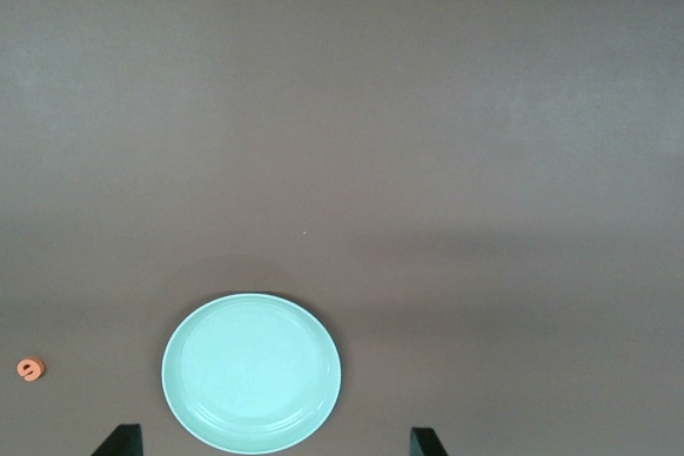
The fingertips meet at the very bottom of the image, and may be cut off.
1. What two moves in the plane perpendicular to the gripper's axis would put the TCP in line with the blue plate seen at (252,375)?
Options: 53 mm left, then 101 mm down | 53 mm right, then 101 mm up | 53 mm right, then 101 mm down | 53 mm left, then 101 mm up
53 mm left, then 101 mm down
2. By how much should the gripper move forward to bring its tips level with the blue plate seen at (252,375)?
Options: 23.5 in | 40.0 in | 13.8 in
13.8 in
